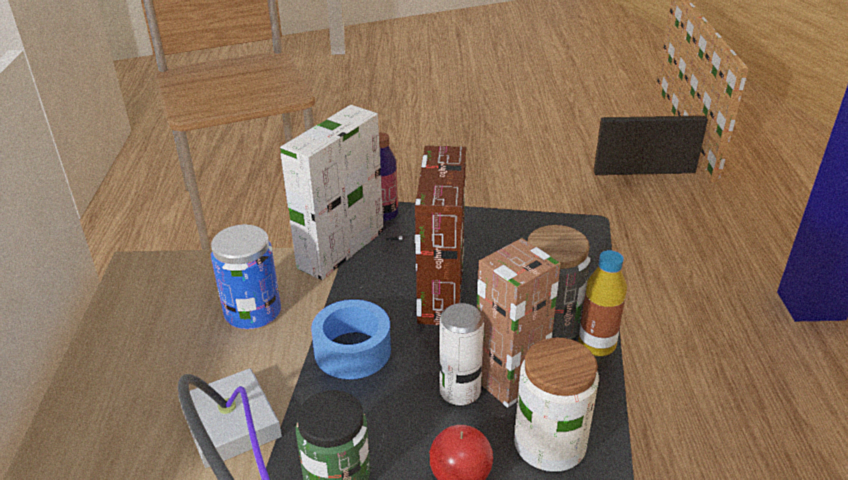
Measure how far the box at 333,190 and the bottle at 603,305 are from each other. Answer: 0.424 meters
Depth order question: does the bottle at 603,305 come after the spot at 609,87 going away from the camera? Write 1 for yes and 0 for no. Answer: 0
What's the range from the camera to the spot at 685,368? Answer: 2.064 meters
